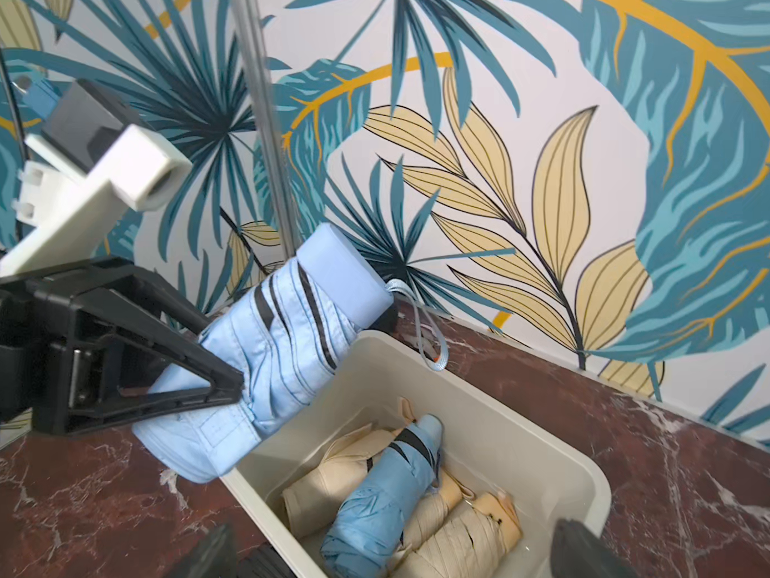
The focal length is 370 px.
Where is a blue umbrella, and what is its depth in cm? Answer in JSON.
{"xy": [380, 518], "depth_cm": 33.9}
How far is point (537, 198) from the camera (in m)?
0.54
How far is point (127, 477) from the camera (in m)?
0.47
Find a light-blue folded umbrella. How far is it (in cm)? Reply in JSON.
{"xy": [276, 338], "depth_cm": 20.0}
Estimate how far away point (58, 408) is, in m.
0.17
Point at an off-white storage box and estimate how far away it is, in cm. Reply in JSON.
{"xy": [500, 448], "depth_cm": 37.8}
